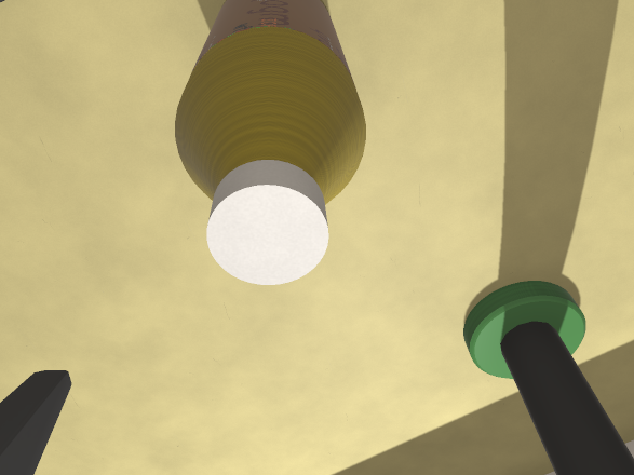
From the look of it, the surface at (310, 343) is 42.6 cm from the camera.
Comparing the bottle at (273, 124) with the surface at (329, 279), the nearer to the camera is the bottle at (273, 124).
Between the surface at (437, 303) and the surface at (441, 147), the one that comes first in depth is the surface at (441, 147).
Of the surface at (275, 206) and the surface at (217, 119), the one with the larger depth is the surface at (217, 119).
The actual distance between the bottle at (273, 124) and the surface at (310, 343) is close to 30.5 cm.
